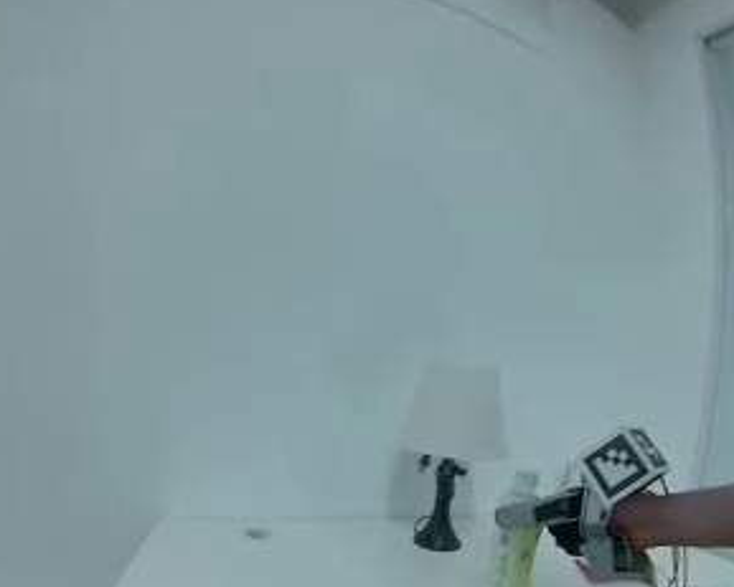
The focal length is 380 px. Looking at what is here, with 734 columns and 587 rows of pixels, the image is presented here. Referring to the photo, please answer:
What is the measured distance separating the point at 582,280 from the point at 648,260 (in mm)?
307

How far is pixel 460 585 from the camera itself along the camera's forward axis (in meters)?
0.475

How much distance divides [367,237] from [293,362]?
311mm

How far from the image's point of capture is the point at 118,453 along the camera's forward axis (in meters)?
0.669

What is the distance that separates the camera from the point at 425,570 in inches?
20.86

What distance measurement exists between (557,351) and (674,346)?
1.219ft

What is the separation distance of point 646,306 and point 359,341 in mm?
910

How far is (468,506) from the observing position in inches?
31.98

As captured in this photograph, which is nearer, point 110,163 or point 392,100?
point 110,163

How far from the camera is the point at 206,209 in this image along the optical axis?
0.810 m

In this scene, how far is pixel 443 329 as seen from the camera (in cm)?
87.7

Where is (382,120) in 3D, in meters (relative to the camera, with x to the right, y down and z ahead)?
(0.028, -0.410, 0.944)

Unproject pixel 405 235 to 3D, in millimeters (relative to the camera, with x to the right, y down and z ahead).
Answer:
(84, -133, 901)

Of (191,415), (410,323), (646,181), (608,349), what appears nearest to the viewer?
(191,415)

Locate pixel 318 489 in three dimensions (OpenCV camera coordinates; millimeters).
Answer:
(-114, 404, 743)

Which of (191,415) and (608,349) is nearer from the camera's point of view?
(191,415)

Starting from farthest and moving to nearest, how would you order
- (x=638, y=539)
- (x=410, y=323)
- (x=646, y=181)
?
(x=646, y=181) > (x=410, y=323) > (x=638, y=539)

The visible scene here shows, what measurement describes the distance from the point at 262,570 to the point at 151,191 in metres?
0.748

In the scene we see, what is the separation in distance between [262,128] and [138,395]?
60.4 centimetres

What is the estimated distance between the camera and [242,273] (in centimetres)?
80.1

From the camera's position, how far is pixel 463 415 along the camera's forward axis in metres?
0.652

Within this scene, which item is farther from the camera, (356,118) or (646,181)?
(646,181)

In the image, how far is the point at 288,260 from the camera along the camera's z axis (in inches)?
32.60
